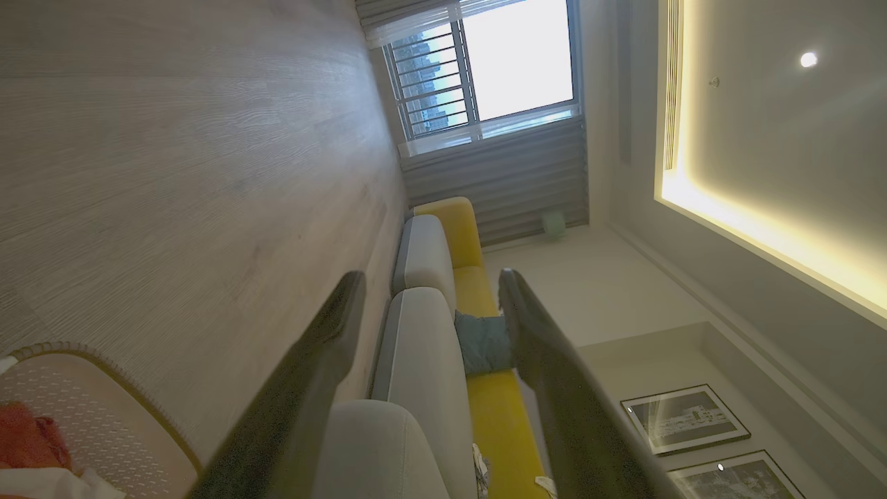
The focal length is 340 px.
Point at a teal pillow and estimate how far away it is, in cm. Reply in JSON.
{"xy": [481, 331], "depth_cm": 212.3}
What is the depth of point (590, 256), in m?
3.464
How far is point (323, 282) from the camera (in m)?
1.203
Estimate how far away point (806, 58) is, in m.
1.866
